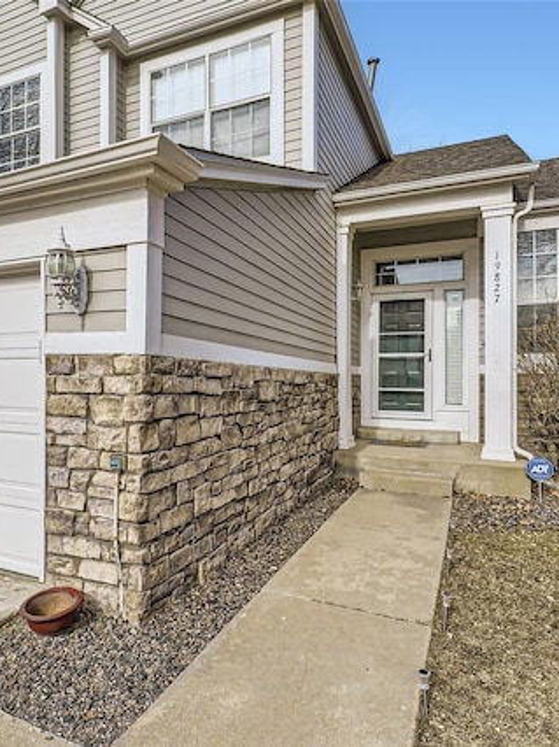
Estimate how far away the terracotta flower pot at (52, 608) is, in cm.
280.3
